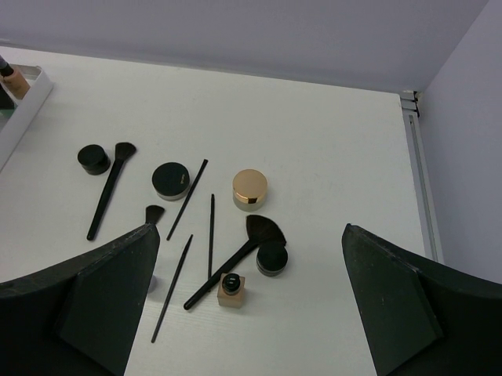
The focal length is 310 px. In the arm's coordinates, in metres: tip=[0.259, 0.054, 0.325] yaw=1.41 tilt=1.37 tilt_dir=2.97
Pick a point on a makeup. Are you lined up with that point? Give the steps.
Makeup: at (249, 188)
Where the gripper would land if it went straight down: (240, 315)
Gap right in the image ≈ 0.011 m
Gap up in the image ≈ 0.182 m
Image right, in the arm's axes = (cos(yaw), sin(yaw)) = (cos(1.41), sin(1.41)) = (0.160, 0.987)
Image up, in the arm's axes = (-sin(yaw), cos(yaw)) = (-0.987, 0.160)
Move = gap right × image right + gap up × image up = 0.011 × (0.160, 0.987) + 0.182 × (-0.987, 0.160) = (-0.178, 0.040) m
Goal = tip + move = (0.259, 0.054) + (-0.178, 0.040) = (0.081, 0.094) m
Distance to move = √((-0.178)² + 0.040²) = 0.182 m
Lined up (within 0.02 m)? 0.182 ≥ 0.02, so no
